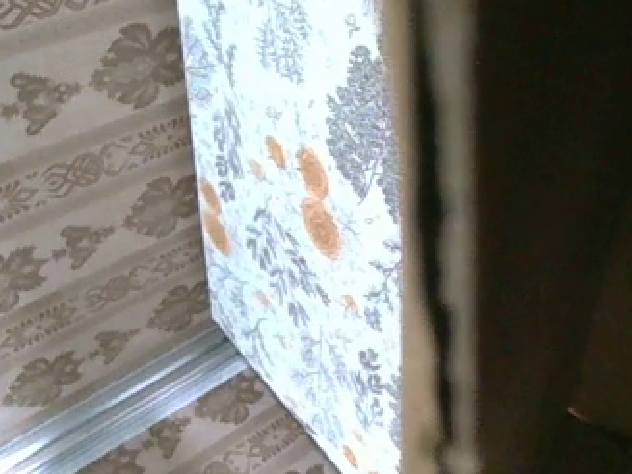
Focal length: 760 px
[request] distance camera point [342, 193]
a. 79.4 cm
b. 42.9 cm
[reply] b
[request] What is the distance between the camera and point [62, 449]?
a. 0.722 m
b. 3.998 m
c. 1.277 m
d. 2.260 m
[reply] a
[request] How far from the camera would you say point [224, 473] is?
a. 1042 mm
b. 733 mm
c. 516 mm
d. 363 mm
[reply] b
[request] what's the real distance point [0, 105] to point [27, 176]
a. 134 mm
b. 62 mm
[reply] b
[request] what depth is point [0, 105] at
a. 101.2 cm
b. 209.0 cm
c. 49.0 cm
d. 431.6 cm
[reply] c
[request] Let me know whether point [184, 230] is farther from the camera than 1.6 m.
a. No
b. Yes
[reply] a
